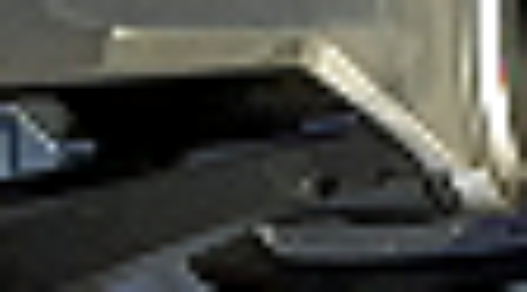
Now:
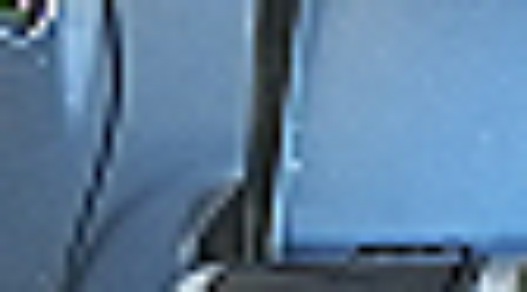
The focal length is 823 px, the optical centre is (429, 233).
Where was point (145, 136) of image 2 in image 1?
out of view
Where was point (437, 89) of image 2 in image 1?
out of view
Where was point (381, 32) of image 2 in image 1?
out of view
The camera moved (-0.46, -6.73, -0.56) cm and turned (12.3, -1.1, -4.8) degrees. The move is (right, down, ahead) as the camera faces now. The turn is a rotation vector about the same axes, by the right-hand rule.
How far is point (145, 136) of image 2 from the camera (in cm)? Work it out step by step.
Match in image 1: out of view, so can't triangulate
Depth by eye ~ 51.0 cm
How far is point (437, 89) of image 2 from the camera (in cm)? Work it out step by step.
Match in image 1: out of view, so can't triangulate
Depth by eye ~ 48.2 cm
